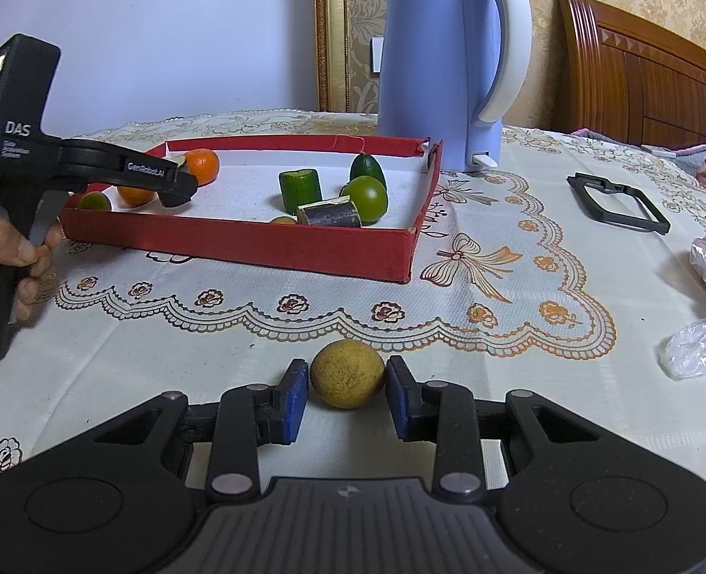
Query: Let me check the distance from the blue kettle near (435,65) to the surface at (616,6). In cm, please. Answer in JSON.
Result: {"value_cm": 100.8}
Query: Of the two, the round yellow-brown fruit near (347,373) and the blue kettle near (435,65), which one is farther back? Answer in JSON.
Result: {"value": "blue kettle"}
Query: Out of the tray near (248,247) and the surface at (295,338), which one is the farther away? Answer in JSON.
Result: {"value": "tray near (248,247)"}
